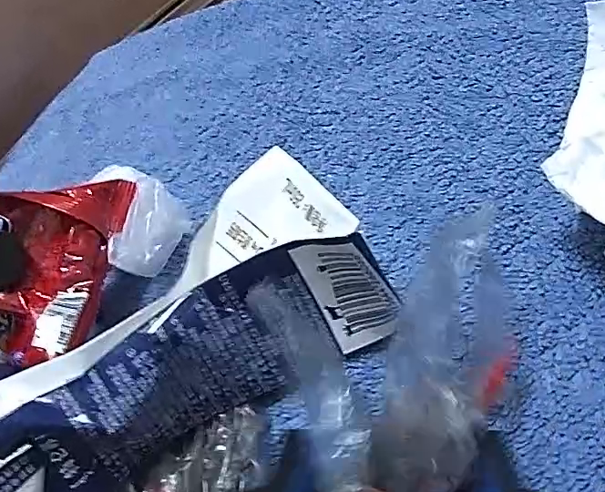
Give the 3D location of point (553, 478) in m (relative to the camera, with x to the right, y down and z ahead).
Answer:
(0.054, 0.051, 0.107)

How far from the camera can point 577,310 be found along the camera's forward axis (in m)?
0.129

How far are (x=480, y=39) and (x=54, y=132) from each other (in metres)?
0.312

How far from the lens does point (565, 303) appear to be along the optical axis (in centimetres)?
13.2

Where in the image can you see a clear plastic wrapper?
(427, 363)

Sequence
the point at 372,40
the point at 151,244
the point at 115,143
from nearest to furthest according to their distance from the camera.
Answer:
the point at 151,244 → the point at 372,40 → the point at 115,143

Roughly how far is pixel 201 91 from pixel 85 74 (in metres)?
0.203

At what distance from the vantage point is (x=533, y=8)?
0.707 feet

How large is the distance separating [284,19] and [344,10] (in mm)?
42

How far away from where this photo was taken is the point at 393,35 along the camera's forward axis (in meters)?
0.247

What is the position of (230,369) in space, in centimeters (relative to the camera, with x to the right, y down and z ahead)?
(-2.0, 3.2, 14.7)

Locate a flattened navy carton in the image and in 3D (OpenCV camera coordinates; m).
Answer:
(183, 363), at (-0.031, 0.030, 0.142)

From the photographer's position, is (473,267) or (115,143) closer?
(473,267)

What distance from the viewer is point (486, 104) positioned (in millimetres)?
191

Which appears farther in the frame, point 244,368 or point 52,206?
point 52,206

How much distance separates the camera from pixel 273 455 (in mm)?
144

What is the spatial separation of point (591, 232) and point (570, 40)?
9.8 cm

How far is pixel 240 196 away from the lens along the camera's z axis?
16.0 cm

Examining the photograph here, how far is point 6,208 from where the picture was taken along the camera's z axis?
0.579ft
